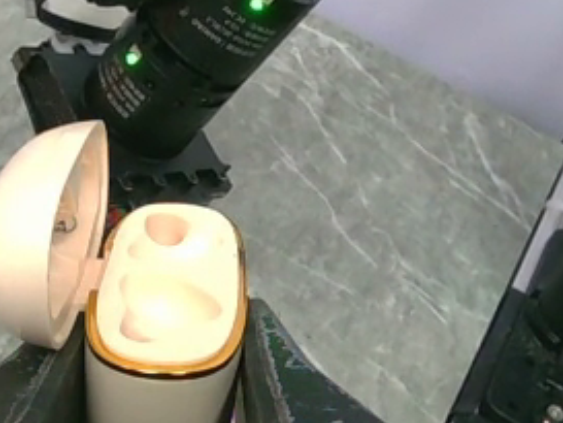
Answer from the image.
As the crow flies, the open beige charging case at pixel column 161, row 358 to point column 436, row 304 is 16.7 in.
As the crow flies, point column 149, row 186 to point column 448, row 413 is 8.4 in.
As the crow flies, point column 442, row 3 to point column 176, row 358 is 27.6 in.
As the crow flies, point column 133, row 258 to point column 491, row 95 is 27.6 in.
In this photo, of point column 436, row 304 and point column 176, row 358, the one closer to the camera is point column 176, row 358.
